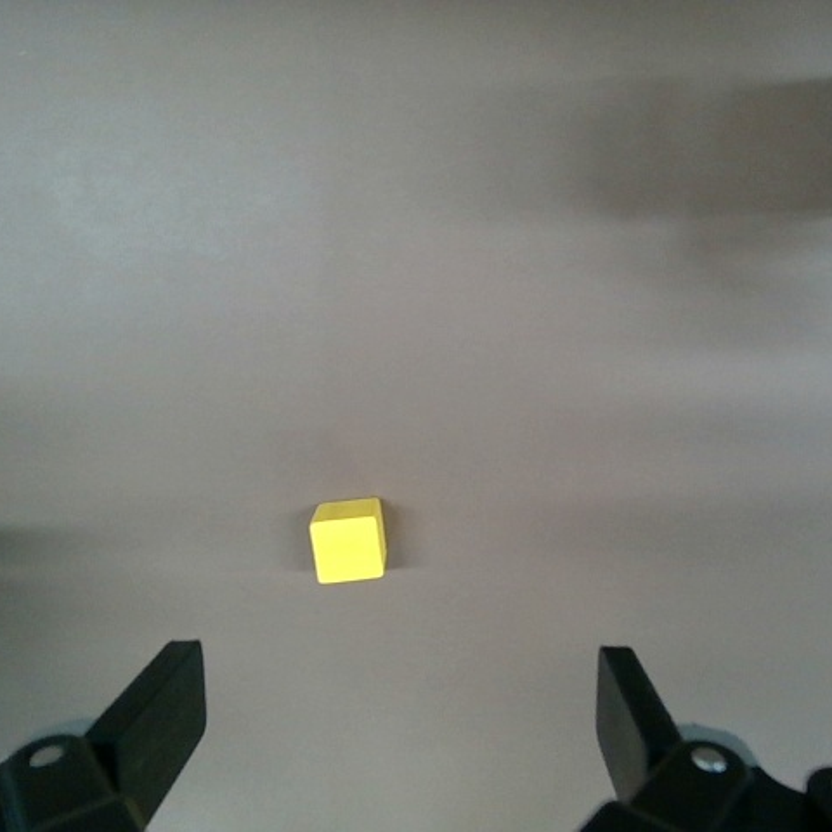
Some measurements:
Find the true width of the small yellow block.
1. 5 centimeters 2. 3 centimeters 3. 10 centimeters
1. 5 centimeters
